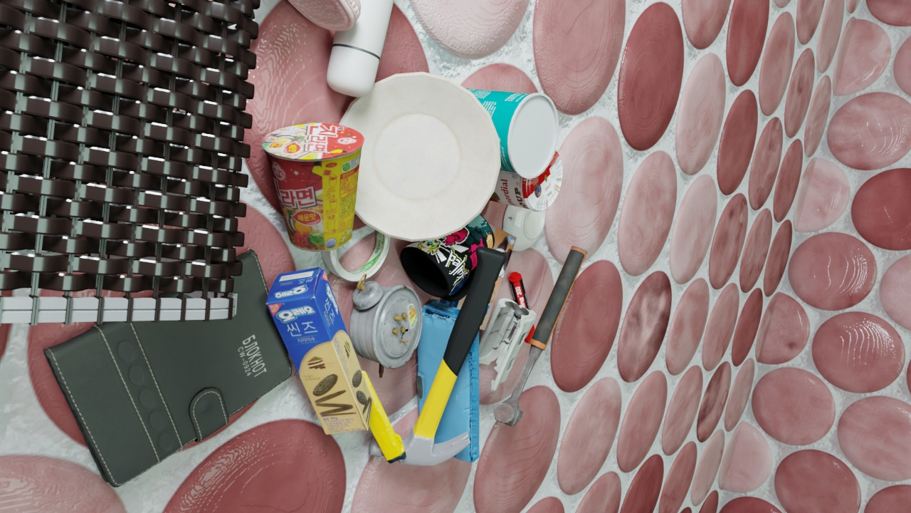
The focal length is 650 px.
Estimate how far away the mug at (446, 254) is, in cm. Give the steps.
Edge pixels: (404, 270), (493, 233)
Physical span across the view ≈ 12.8 cm
Apparent span = √((493 − 404)² + (270 − 233)²) = 96 px
Distance from the camera = focal length × physical span / apparent span = 650 × 12.8 / 96 = 86.7 cm
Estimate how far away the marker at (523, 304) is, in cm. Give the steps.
Edge pixels: (513, 271), (531, 339)
Physical span across the view ≈ 11.6 cm
Apparent span = √((531 − 513)² + (339 − 271)²) = 70 px
Distance from the camera = focal length × physical span / apparent span = 650 × 11.6 / 70 = 107.7 cm
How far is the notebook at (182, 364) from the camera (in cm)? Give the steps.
Edge pixels: (76, 420), (274, 324)
Physical span across the view ≈ 21.7 cm
Apparent span = √((274 − 76)² + (420 − 324)²) = 220 px
Distance from the camera = focal length × physical span / apparent span = 650 × 21.7 / 220 = 64.1 cm
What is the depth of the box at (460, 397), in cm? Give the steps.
Edge pixels: (454, 302), (454, 457)
Physical span across the view ≈ 21.7 cm
Apparent span = 457 − 302 = 155 px
Distance from the camera = focal length × physical span / apparent span = 650 × 21.7 / 155 = 91.0 cm
